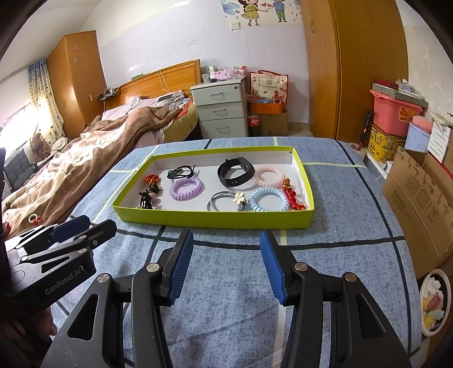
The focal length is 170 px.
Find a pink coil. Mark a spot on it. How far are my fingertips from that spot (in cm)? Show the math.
Where the fingertips would meet: pixel (226, 238), depth ≈ 12.9 cm
Pink coil: pixel (268, 168), depth ≈ 28.2 cm
Forward = object depth - fingertip depth = 28.2 - 12.9 = 15.3 cm
Right of the fingertips ≈ 7.0 cm
Down from the fingertips ≈ -7.3 cm
Straight-line distance = √(forward² + right² + down²) = √(15.3² + 7.0² + (-7.3)²) = 18.3 cm
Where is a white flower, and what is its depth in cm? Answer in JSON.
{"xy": [239, 197], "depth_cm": 22.5}
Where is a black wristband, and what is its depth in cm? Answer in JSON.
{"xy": [241, 161], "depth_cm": 27.9}
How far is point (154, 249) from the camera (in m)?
0.195
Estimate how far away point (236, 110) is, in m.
1.252
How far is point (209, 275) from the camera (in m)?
0.164
